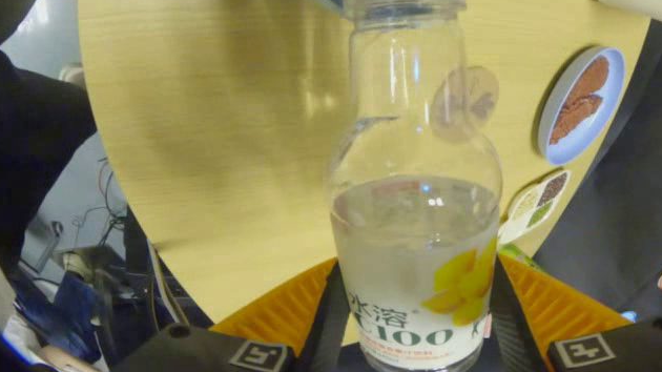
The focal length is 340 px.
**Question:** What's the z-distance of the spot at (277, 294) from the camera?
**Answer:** 12.5 centimeters

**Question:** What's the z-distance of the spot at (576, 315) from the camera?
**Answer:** 8.3 centimeters

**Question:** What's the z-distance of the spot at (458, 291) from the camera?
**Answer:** 10.6 centimeters

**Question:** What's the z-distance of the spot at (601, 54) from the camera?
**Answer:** 31.4 centimeters

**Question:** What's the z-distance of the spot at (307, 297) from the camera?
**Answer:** 12.3 centimeters

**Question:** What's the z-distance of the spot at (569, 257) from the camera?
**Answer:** 77.4 centimeters

